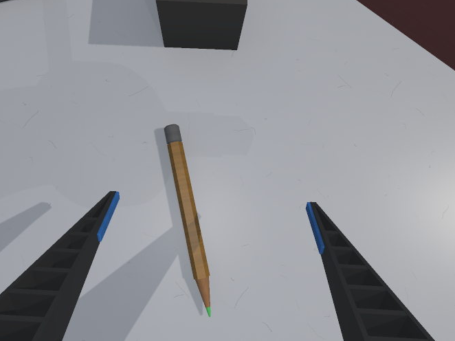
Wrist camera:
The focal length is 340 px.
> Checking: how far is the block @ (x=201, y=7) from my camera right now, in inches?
7.7 in
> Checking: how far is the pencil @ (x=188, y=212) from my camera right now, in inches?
8.2 in
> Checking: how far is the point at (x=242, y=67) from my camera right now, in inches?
9.4 in
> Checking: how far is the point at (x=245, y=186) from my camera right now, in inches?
8.8 in
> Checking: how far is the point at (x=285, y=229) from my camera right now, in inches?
8.6 in
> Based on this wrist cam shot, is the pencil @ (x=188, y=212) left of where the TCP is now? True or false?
true
